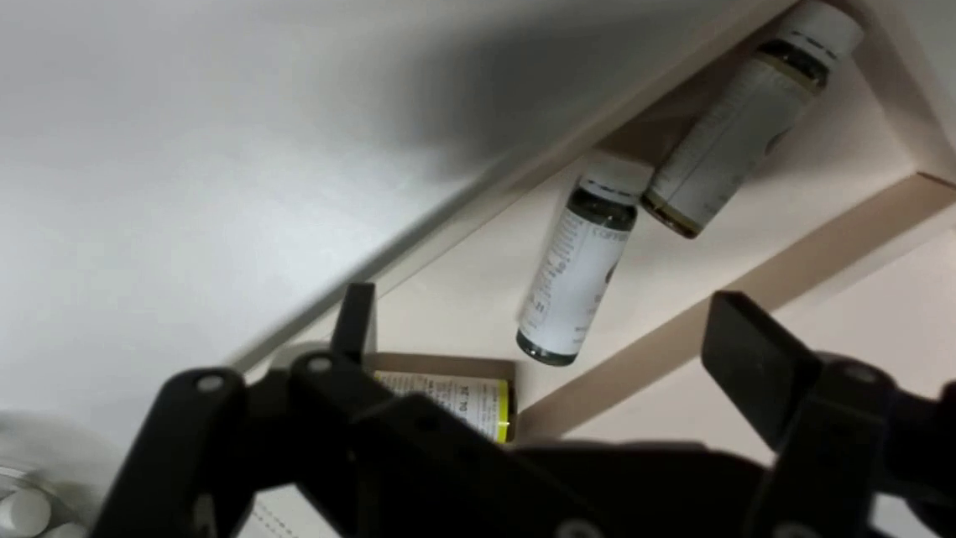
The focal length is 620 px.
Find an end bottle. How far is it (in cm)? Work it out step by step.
Position in the image: (737, 135)
Opposite edges: (722, 92), (780, 139)
Span in pixels = sqrt((780 - 722)**2 + (139 - 92)**2) = 75 px
Actual span ~ 2.3 cm
Distance = focal length * actual span / span in pixels = 620 * 2.3 / 75 = 19.0 cm
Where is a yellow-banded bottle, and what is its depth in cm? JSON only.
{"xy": [468, 404], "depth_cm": 24.0}
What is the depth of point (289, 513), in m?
0.296
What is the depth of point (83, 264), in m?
0.259
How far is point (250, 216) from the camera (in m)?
0.246
